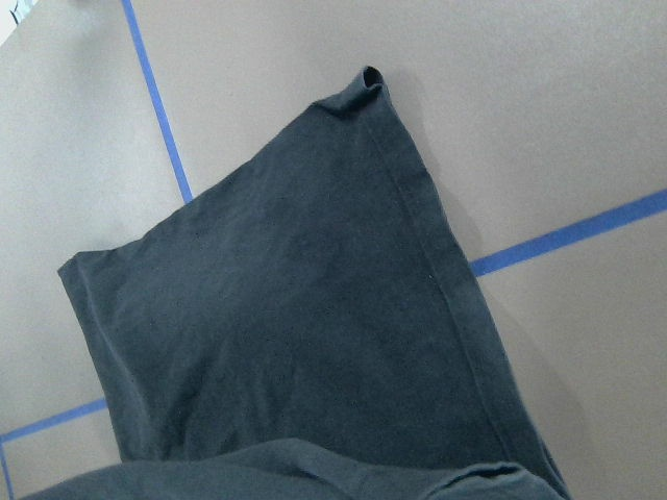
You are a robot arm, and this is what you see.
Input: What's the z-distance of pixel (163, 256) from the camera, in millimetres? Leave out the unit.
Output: 387
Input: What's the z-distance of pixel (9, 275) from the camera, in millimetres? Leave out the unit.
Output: 526
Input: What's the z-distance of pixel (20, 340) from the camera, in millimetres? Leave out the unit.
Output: 520
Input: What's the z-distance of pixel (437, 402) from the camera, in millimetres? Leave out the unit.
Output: 292
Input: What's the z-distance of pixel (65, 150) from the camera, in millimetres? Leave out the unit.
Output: 470
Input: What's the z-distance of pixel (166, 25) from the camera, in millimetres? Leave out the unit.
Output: 398
